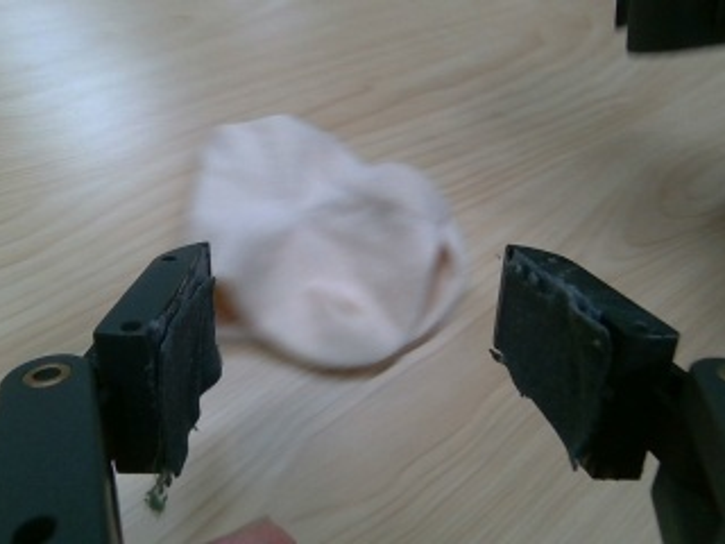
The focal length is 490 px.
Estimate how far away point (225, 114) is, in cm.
21.1
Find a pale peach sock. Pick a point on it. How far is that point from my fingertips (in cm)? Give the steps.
Where the fingertips would meet: at (352, 300), depth ≈ 11.2 cm
Pale peach sock: at (327, 243), depth ≈ 16.5 cm
Forward = object depth - fingertip depth = 16.5 - 11.2 = 5.3 cm
Right of the fingertips ≈ -0.3 cm
Down from the fingertips ≈ -1.6 cm
Total distance = √(forward² + right² + down²) = √(5.3² + (-0.3)² + (-1.6)²) = 5.5 cm
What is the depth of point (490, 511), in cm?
12.5
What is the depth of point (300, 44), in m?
0.25
